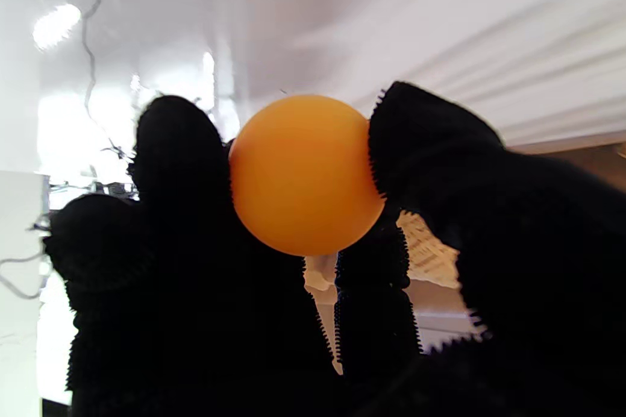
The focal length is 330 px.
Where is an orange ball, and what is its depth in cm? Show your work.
Pixel: (308, 202)
Endpoints: (287, 98), (319, 254)
Apparent span = sqrt((319 - 287)**2 + (254 - 98)**2) = 159 px
Physical span ~ 4.5 cm
Depth = focal length * physical span / apparent span = 330 * 4.5 / 159 = 9.3 cm
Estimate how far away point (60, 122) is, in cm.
18.0
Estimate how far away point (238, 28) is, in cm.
10.7
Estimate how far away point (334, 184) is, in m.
0.088
